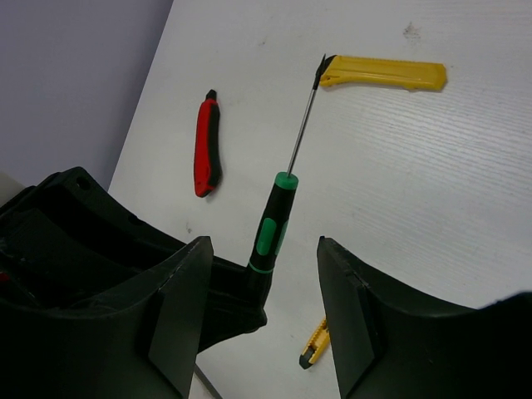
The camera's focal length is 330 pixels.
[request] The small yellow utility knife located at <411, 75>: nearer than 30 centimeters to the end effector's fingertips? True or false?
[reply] True
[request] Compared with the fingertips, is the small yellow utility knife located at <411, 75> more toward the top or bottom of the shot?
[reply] Top
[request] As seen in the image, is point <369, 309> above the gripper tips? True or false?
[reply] False
